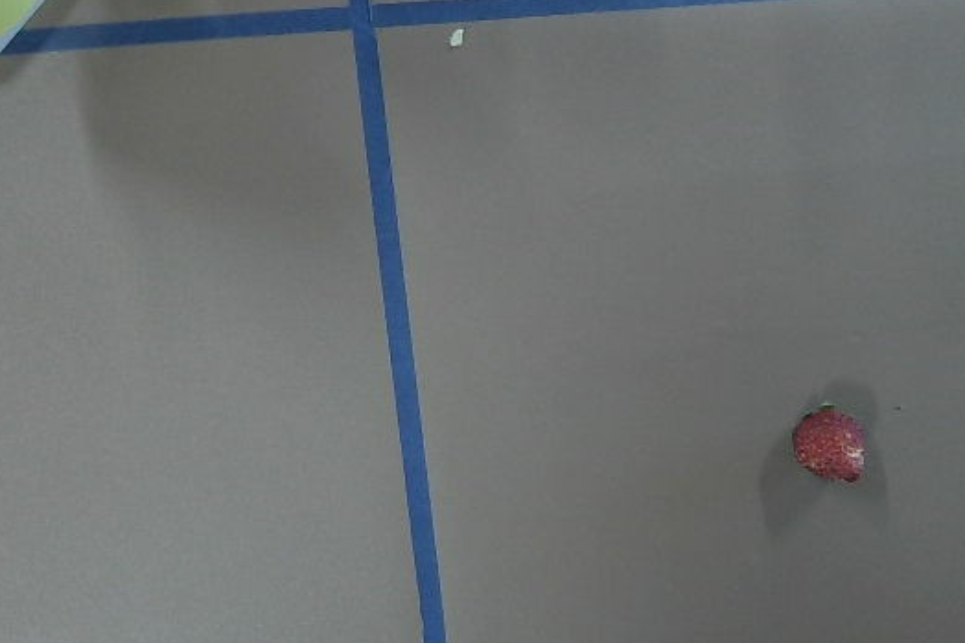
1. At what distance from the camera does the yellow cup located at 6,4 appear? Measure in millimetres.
The yellow cup located at 6,4 appears at a camera distance of 271mm.
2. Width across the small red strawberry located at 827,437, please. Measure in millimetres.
For the small red strawberry located at 827,437, the width is 31mm.
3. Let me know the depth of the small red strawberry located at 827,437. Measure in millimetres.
Looking through the camera, the small red strawberry located at 827,437 is about 367mm away.
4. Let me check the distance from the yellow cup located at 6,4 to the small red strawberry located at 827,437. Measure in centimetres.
The distance from the yellow cup located at 6,4 to the small red strawberry located at 827,437 is 33.8cm.
